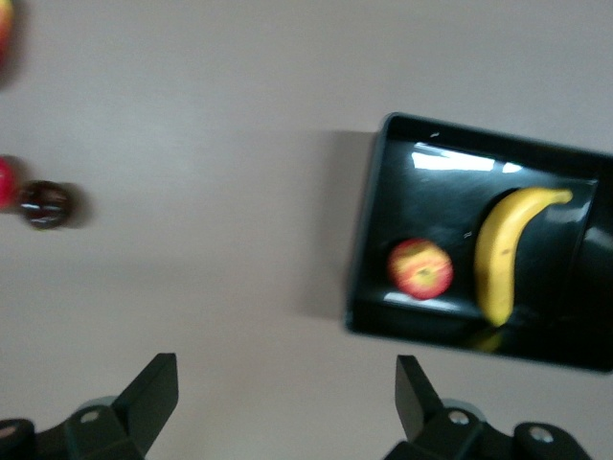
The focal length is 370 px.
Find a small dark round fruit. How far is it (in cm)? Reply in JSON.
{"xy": [45, 203], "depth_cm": 43.7}
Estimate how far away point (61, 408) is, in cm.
53.5
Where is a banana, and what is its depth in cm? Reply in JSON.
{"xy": [501, 230], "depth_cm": 45.4}
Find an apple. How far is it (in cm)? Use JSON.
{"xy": [420, 268], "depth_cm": 43.4}
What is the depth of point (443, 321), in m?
0.493
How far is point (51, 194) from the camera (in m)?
0.439
